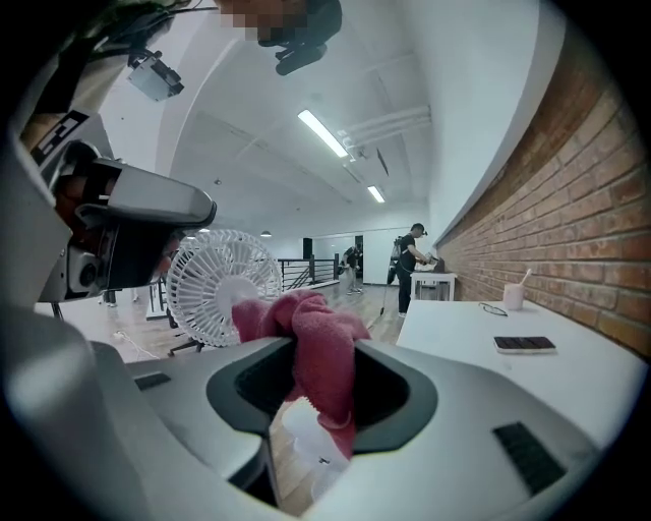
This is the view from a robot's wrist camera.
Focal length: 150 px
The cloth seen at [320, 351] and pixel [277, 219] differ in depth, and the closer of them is the cloth seen at [320, 351].
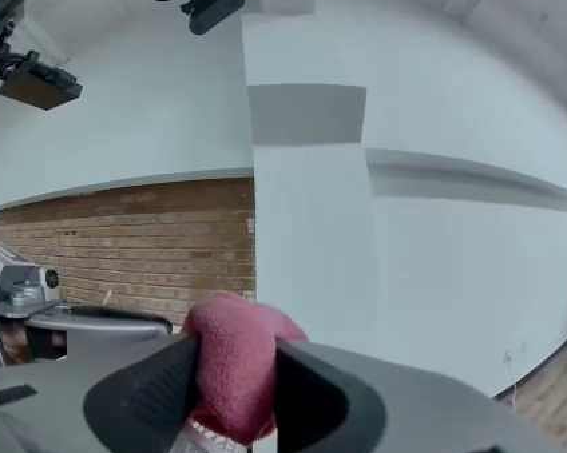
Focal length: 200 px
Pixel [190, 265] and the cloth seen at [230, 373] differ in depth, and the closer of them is the cloth seen at [230, 373].
